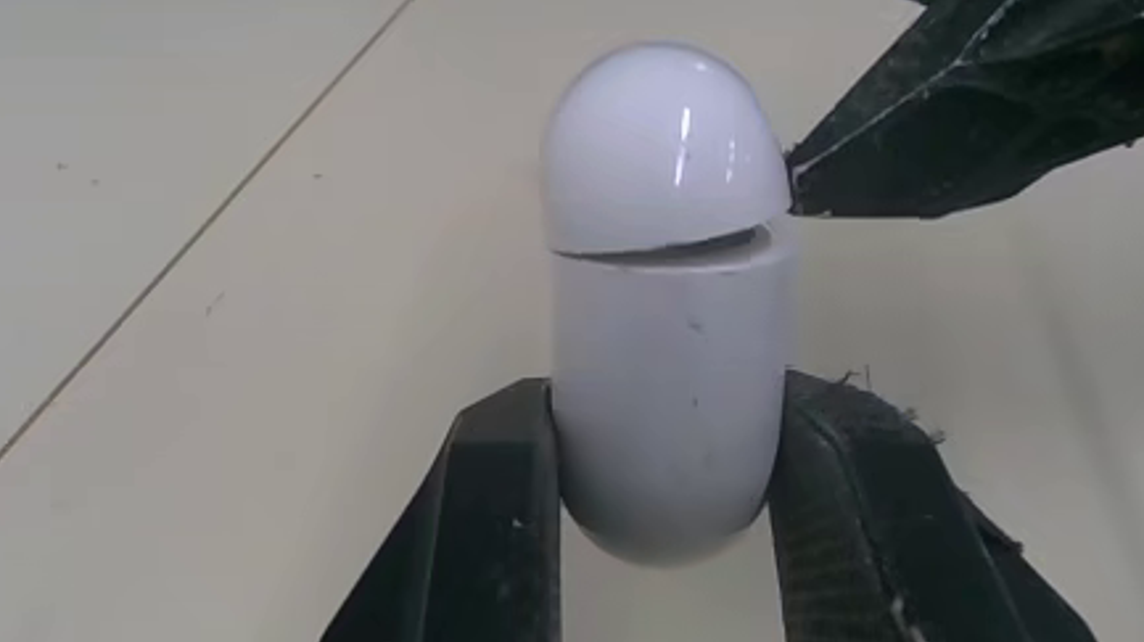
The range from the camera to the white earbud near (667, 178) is 3 in.
